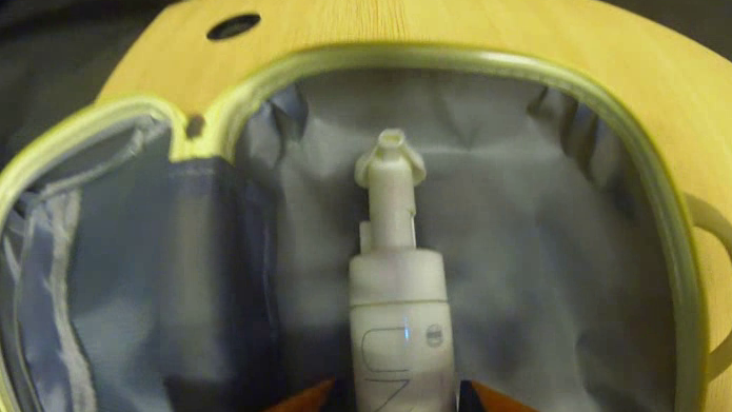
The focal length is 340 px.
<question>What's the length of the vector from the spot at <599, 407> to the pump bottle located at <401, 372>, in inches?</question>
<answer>5.3 in</answer>
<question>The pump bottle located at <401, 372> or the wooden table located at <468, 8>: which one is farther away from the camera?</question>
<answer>the wooden table</answer>
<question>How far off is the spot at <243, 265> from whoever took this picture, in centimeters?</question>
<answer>13.8 cm</answer>
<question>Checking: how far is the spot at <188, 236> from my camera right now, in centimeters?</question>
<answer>12.1 cm</answer>
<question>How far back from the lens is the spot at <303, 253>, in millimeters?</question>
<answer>181 mm</answer>
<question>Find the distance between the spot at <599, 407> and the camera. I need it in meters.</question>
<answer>0.125 m</answer>
